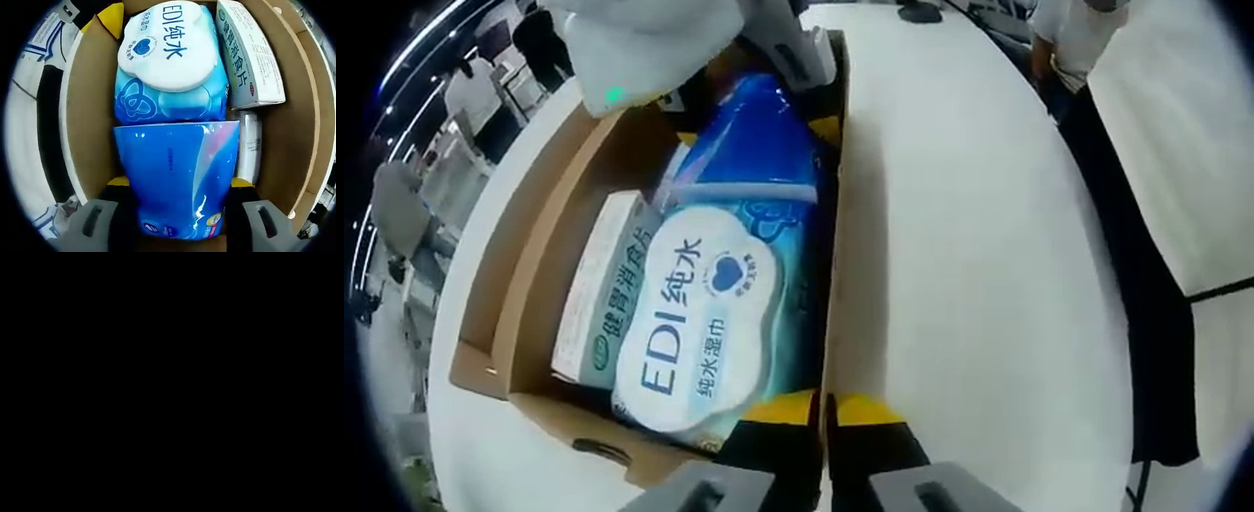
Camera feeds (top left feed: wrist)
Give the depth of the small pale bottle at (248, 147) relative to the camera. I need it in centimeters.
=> around 8.6 centimeters
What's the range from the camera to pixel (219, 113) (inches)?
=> around 2.9 inches
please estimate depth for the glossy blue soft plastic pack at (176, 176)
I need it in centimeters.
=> around 6.6 centimeters
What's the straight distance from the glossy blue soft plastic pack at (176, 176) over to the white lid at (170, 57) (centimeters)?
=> around 7.5 centimeters
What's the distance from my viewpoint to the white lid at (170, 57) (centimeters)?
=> around 5.9 centimeters
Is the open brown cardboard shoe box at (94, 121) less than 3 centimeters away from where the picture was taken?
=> no
